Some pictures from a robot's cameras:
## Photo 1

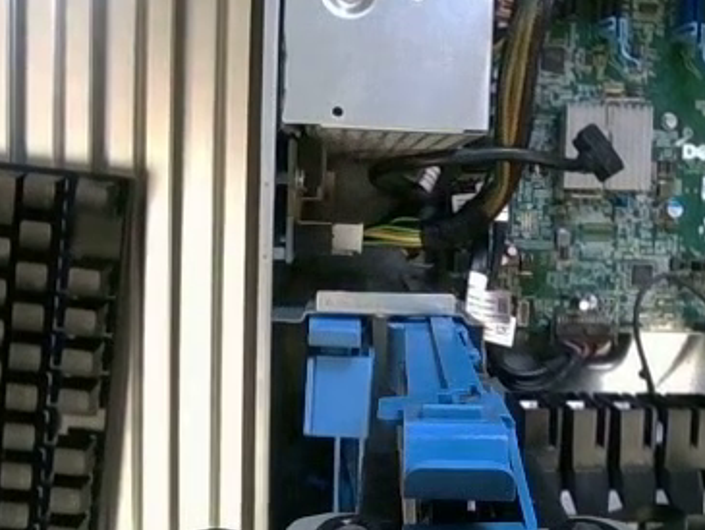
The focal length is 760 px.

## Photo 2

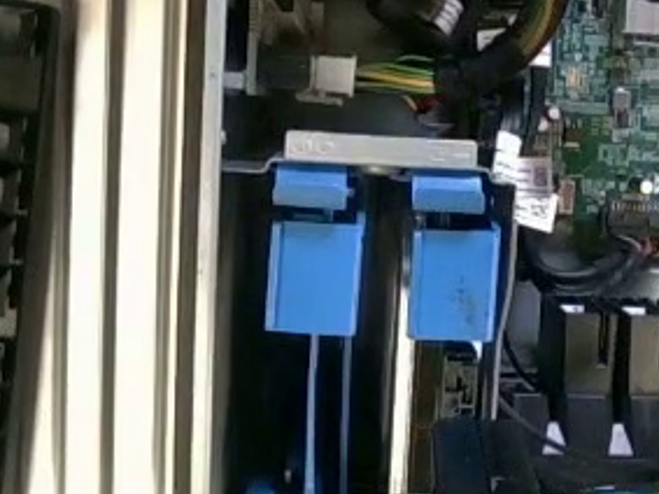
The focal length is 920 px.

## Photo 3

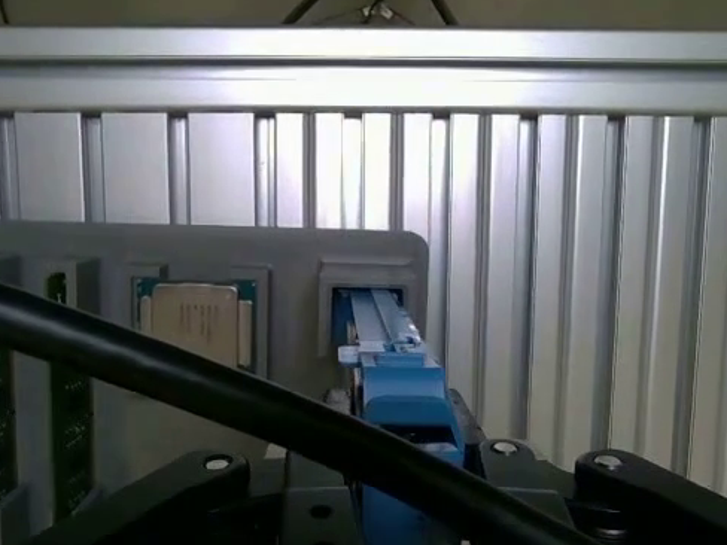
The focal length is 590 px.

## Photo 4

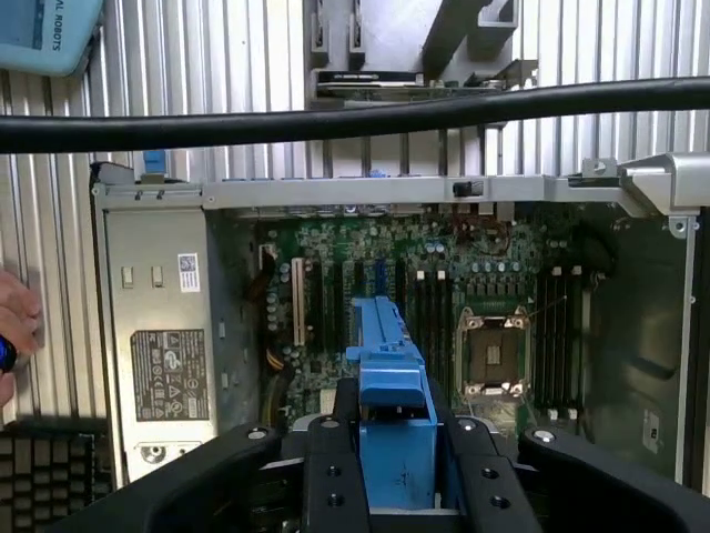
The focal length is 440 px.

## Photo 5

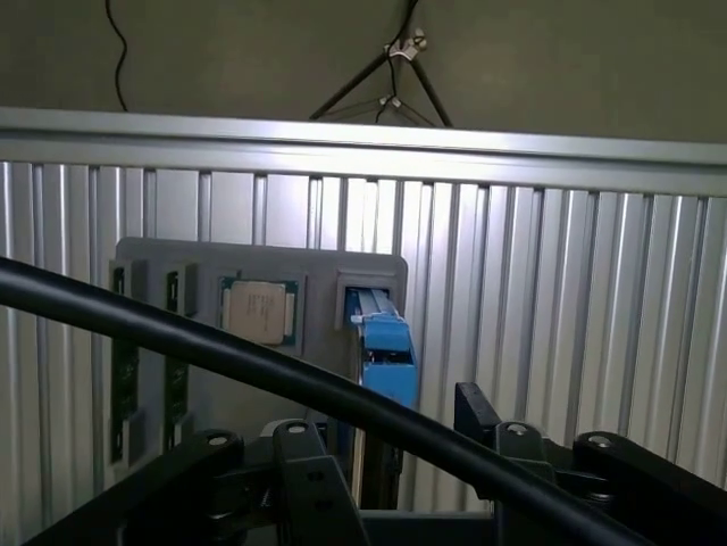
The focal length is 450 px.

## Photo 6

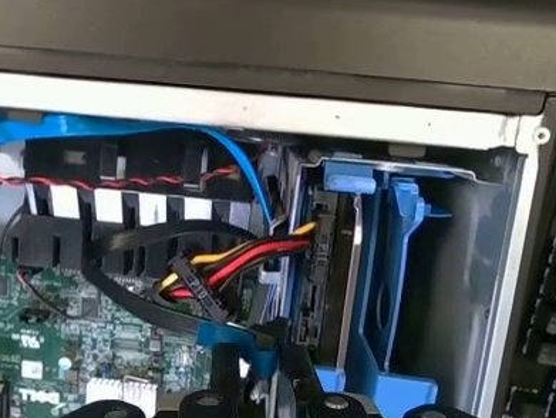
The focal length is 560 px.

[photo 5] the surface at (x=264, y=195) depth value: 319 mm
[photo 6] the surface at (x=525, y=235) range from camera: 185 mm
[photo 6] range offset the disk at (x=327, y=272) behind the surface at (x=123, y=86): 31 mm
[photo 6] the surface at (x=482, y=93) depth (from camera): 174 mm
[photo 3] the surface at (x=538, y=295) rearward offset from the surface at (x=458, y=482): 197 mm
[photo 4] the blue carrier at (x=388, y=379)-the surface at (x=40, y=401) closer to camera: the blue carrier at (x=388, y=379)
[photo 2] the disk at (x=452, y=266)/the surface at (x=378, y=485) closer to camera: the disk at (x=452, y=266)
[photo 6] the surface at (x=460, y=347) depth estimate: 219 mm
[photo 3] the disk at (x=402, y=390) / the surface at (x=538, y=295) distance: 177 mm
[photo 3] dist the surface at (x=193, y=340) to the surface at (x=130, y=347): 186 mm
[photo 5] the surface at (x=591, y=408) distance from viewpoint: 336 mm
